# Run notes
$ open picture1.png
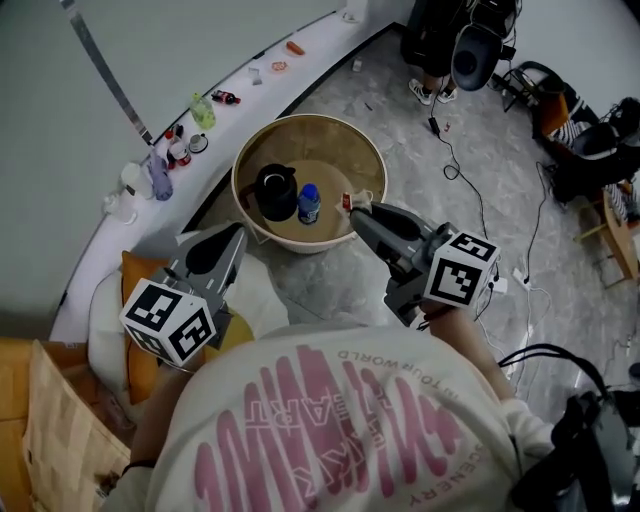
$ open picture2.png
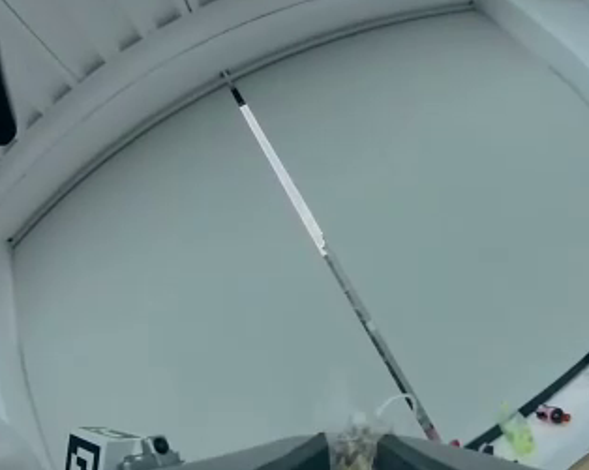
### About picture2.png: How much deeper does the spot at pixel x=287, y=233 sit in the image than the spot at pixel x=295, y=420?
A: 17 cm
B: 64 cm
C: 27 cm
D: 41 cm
C

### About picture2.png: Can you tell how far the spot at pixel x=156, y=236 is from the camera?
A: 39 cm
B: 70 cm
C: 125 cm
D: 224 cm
C

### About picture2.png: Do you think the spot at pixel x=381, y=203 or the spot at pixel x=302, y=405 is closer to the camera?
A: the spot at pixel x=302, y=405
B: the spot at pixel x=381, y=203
A

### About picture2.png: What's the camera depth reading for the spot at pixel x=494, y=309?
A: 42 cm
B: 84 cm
B

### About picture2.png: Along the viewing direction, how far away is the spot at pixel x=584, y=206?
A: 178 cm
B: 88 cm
B

